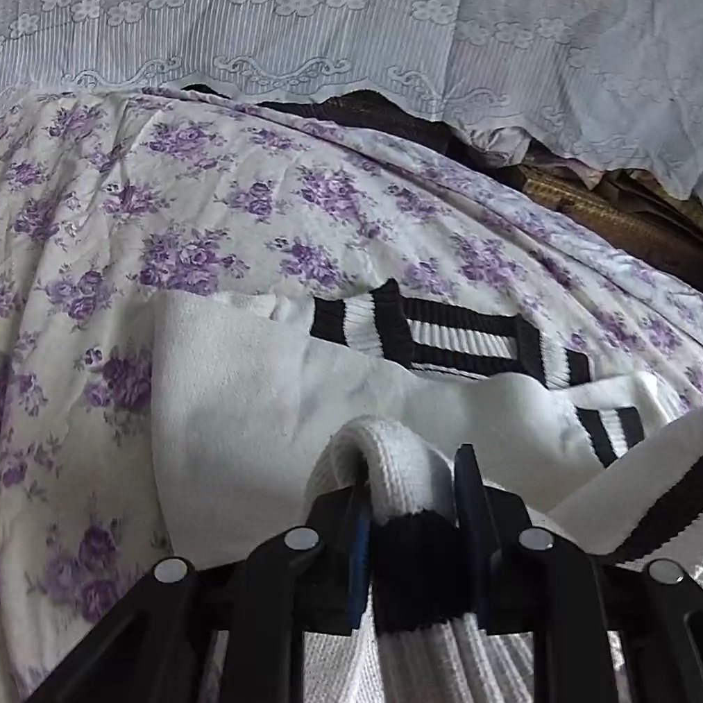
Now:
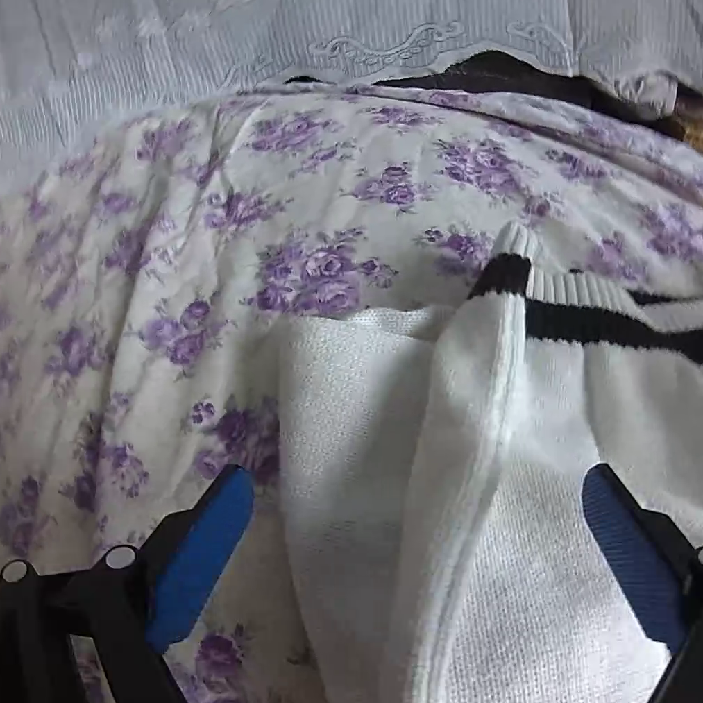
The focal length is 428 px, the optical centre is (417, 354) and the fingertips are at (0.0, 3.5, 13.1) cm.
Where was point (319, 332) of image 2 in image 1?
[187, 302]
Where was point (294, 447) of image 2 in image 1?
[164, 383]
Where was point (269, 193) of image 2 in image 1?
[158, 190]
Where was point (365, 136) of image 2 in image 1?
[242, 153]
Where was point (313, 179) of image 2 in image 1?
[194, 183]
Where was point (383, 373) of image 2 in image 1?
[231, 337]
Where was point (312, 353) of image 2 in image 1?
[181, 317]
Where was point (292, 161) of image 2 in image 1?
[180, 165]
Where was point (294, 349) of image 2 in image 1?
[168, 311]
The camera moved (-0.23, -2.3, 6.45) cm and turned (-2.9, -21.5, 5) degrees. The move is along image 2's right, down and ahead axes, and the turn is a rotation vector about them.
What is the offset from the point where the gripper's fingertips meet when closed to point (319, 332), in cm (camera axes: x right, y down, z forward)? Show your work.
Match in image 1: (187, 302)
Lens distortion: too large to triangulate
Estimated depth ≈ 17.0 cm
Right of the camera = (x - centre x) · depth / focal length = (319 - 417) · 17.0 / 428 = -3.9 cm
Down from the camera = (y - centre y) · depth / focal length = (332 - 354) · 17.0 / 428 = -0.9 cm
Offset = (right, down, depth) - fingertips = (-3.9, -0.9, 17.0) - (0.0, 3.5, 13.1) = (-3.9, -4.4, 3.9) cm
Would the fingertips close on that exact spot? no
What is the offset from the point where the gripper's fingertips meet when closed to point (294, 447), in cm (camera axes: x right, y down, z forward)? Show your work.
Match in image 1: (164, 383)
Lens distortion: large, but it mostly cancels out here
With the camera's turn undone = (164, 383) rotated by (2.9, 21.5, -5) degrees = (351, 371)
Parallax in y = 371 - 447 = -76 px
Pixels from centre = 371 - 354 = 17 px
Depth = (focal length · move down - pixels from centre · move ahead) / parallax = (428 · (-2.3) - 17 · 6.45) / (-76) = (-984.4 - 109.65) / (-76) = -1094.05 / (-76) = 14.4 cm
Right of the camera ≈ -4.3 cm
Down from the camera ≈ 3.2 cm
Offset = (right, down, depth) - fingertips = (-4.3, 3.2, 14.4) - (0.0, 3.5, 13.1) = (-4.3, -0.3, 1.3) cm
Would the fingertips close on that exact spot? maybe
